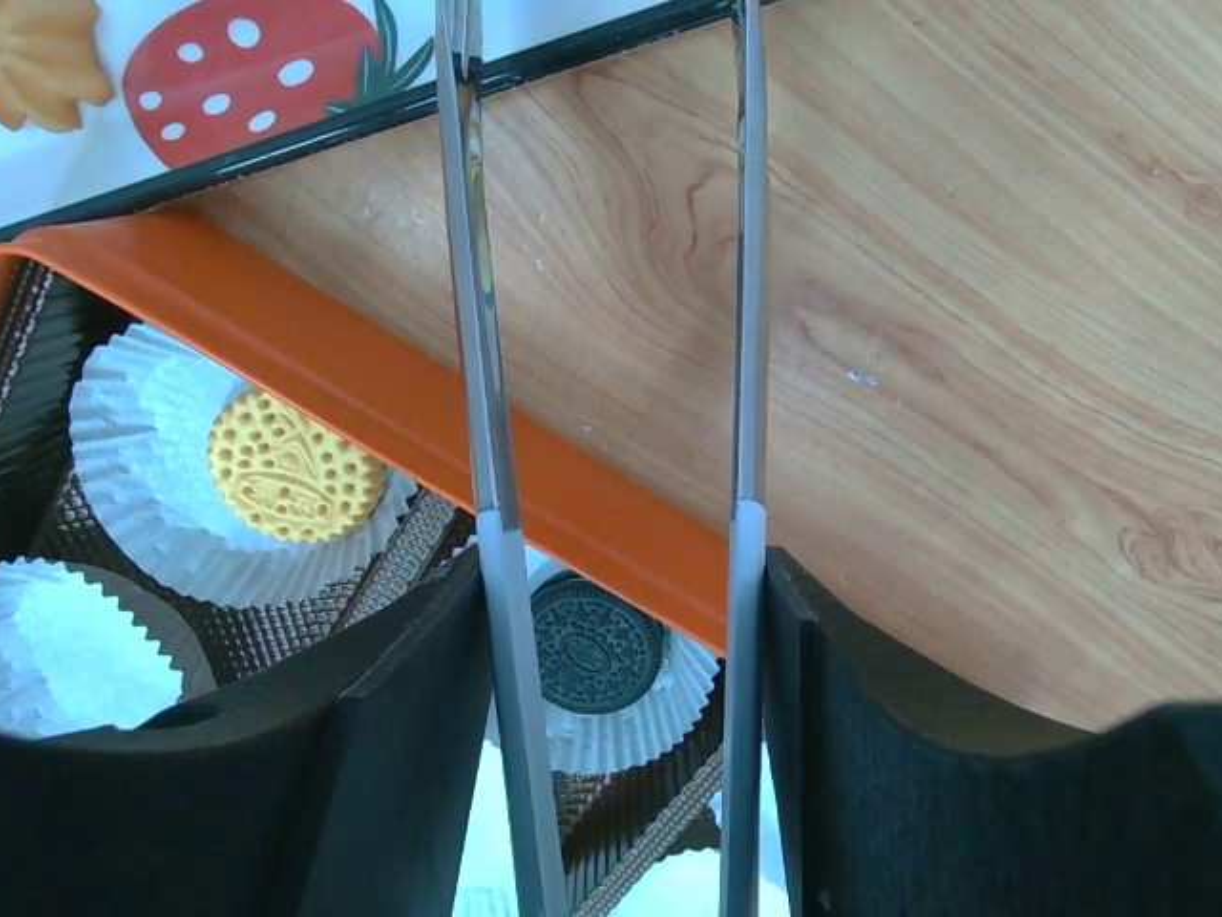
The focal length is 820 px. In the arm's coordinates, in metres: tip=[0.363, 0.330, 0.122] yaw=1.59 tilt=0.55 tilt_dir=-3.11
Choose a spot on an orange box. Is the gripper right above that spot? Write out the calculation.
Orange box: at (153, 262)
Going straight down, the gripper lands at: (642, 417)
Offset right in the image ≈ -0.111 m
Offset up in the image ≈ 0.047 m
Image right, in the arm's axes = (cos(yaw), sin(yaw)) = (cos(1.59), sin(1.59)) = (-0.019, 1.000)
Image up, in the arm's axes = (-sin(yaw), cos(yaw)) = (-1.000, -0.019)
Move = offset right × image right + offset up × image up = -0.111 × (-0.019, 1.000) + 0.047 × (-1.000, -0.019) = (-0.045, -0.112) m
Target = tip + move = (0.363, 0.330) + (-0.045, -0.112) = (0.318, 0.218) m
Length of the move = √((-0.045)² + (-0.112)²) = 0.121 m
Lined up (within 0.02 m)? 0.121 ≥ 0.02, so no
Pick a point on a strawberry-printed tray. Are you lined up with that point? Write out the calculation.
Strawberry-printed tray: at (254, 81)
Going straight down, the gripper lands at: (642, 417)
Offset right in the image ≈ -0.096 m
Offset up in the image ≈ 0.089 m
Image right, in the arm's axes = (cos(yaw), sin(yaw)) = (cos(1.59), sin(1.59)) = (-0.019, 1.000)
Image up, in the arm's axes = (-sin(yaw), cos(yaw)) = (-1.000, -0.019)
Move = offset right × image right + offset up × image up = -0.096 × (-0.019, 1.000) + 0.089 × (-1.000, -0.019) = (-0.087, -0.098) m
Target = tip + move = (0.363, 0.330) + (-0.087, -0.098) = (0.276, 0.232) m
Length of the move = √((-0.087)² + (-0.098)²) = 0.131 m
Lined up (within 0.02 m)? 0.131 ≥ 0.02, so no
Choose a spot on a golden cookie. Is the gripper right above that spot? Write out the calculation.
Golden cookie: at (300, 482)
Going straight down, the gripper lands at: (642, 417)
Offset right in the image ≈ -0.096 m
Offset up in the image ≈ -0.015 m
Image right, in the arm's axes = (cos(yaw), sin(yaw)) = (cos(1.59), sin(1.59)) = (-0.019, 1.000)
Image up, in the arm's axes = (-sin(yaw), cos(yaw)) = (-1.000, -0.019)
Move = offset right × image right + offset up × image up = -0.096 × (-0.019, 1.000) + (-0.015) × (-1.000, -0.019) = (0.017, -0.096) m
Target = tip + move = (0.363, 0.330) + (0.017, -0.096) = (0.380, 0.234) m
Length of the move = √(0.017² + (-0.096)²) = 0.097 m
Lined up (within 0.02 m)? 0.097 ≥ 0.02, so no
